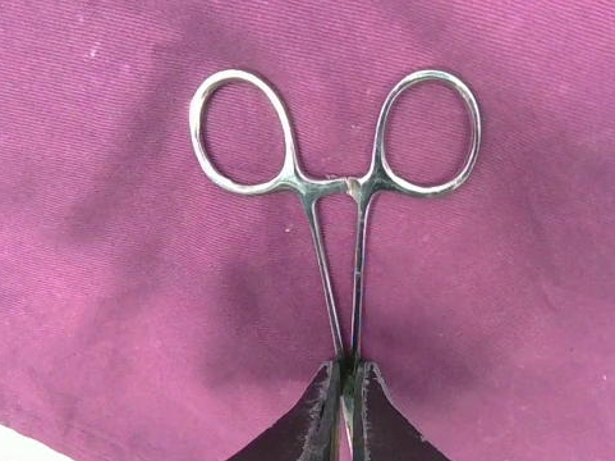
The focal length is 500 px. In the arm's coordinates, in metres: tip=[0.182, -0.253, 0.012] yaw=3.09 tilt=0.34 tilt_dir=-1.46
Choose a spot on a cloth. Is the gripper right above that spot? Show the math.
Cloth: pixel (145, 323)
Going straight down, the gripper lands at: (351, 372)
Offset right in the image ≈ -0.058 m
Offset up in the image ≈ 0.016 m
Image right, in the arm's axes = (cos(yaw), sin(yaw)) = (cos(3.09), sin(3.09)) = (-0.999, 0.052)
Image up, in the arm's axes = (-sin(yaw), cos(yaw)) = (-0.052, -0.999)
Move = offset right × image right + offset up × image up = -0.058 × (-0.999, 0.052) + 0.016 × (-0.052, -0.999) = (0.057, -0.019) m
New position = tip + move = (0.182, -0.253) + (0.057, -0.019) = (0.239, -0.272) m
Length of the move = √(0.057² + (-0.019)²) = 0.060 m
Lined up (within 0.02 m)? 0.060 ≥ 0.02, so no
